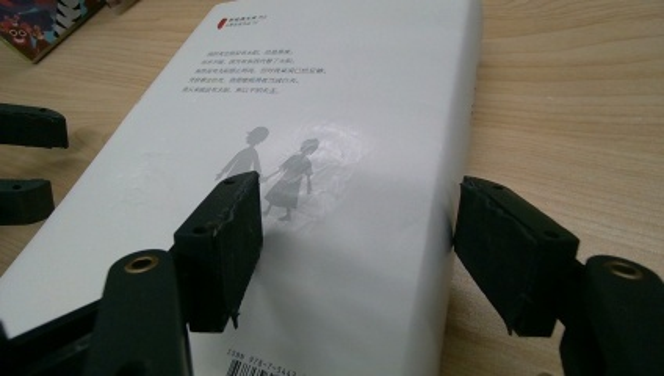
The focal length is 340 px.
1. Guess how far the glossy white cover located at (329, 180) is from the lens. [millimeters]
I'd estimate 113 mm.
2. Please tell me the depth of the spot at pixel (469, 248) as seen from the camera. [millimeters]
It's 86 mm away.
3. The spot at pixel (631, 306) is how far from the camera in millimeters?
53 mm, roughly.
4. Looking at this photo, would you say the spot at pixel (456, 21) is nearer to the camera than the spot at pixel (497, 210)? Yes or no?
No.
